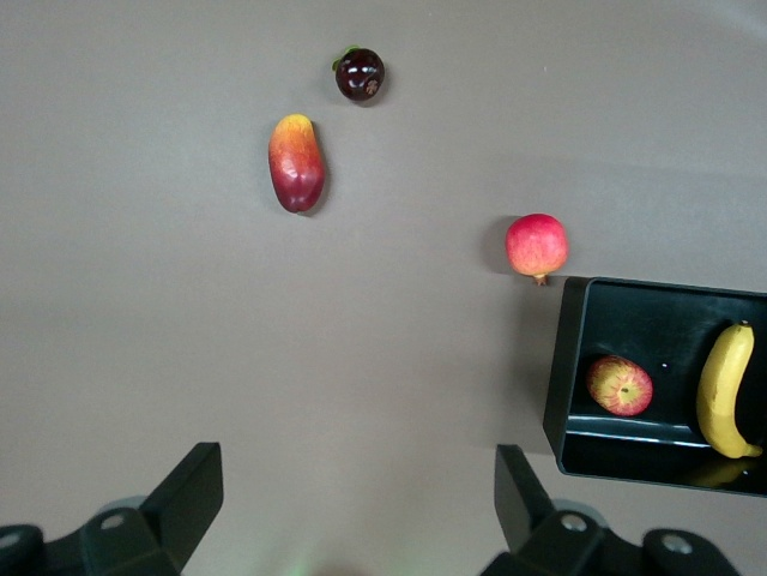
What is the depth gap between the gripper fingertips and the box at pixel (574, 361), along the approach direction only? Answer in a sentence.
The approach depth from the fingertips to the box is about 0.376 m.

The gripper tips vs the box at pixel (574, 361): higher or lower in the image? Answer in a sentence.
The gripper tips are lower in the image.

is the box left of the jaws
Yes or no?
no

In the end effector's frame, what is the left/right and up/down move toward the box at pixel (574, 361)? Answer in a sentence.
In gripper coordinates, pointing the fingers straight at the box at pixel (574, 361) calls for a shift of 0.229 m right and 0.051 m down.

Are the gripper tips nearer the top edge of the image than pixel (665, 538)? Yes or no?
Yes.

